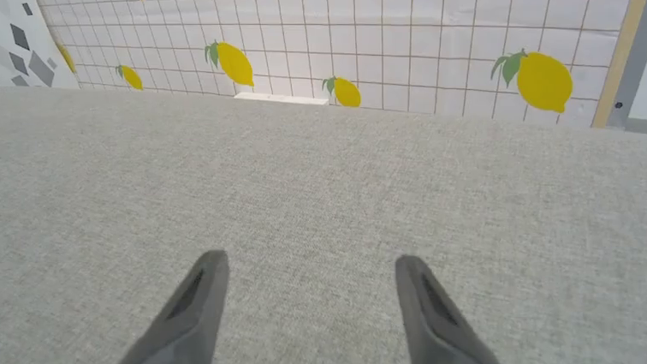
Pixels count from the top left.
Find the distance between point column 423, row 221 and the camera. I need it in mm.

178

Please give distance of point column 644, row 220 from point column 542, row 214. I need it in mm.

37

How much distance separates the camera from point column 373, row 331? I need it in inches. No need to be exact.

5

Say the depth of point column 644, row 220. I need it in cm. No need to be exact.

17

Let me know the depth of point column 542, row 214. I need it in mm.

177

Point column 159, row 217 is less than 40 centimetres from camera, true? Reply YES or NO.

YES

